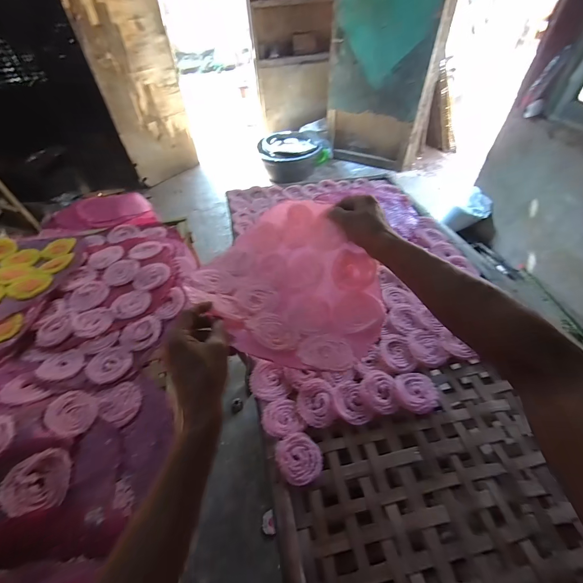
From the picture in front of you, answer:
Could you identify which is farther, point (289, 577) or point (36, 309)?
point (36, 309)

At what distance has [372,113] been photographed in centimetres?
246.4

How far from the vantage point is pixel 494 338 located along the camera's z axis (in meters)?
0.31

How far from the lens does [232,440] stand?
4.402 feet

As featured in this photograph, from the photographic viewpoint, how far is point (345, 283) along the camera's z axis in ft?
1.59

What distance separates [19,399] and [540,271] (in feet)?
7.41

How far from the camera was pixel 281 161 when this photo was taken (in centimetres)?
251.4

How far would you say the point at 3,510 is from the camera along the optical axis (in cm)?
36.6

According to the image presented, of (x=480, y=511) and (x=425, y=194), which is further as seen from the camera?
(x=425, y=194)

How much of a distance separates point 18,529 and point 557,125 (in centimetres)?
227.5

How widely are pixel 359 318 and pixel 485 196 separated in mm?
1991

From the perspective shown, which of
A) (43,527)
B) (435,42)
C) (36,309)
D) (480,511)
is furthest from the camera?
(435,42)

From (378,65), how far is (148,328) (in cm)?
263.5

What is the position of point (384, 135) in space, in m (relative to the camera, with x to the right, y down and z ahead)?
(0.777, -1.302, 2.468)

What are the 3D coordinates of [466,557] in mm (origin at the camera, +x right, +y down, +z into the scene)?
(236, 358, 397)

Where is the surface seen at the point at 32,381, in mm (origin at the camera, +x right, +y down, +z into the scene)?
(-440, 154, 502)

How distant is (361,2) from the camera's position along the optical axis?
2.03m

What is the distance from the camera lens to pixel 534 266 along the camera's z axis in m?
1.73

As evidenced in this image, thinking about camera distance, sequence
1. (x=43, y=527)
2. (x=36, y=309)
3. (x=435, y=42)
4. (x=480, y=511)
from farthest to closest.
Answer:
(x=435, y=42) > (x=36, y=309) > (x=480, y=511) > (x=43, y=527)

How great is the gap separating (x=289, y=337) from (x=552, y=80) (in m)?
2.00

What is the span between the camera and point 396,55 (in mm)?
2171

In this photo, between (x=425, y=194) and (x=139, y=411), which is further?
(x=425, y=194)

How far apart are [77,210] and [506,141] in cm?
234.2
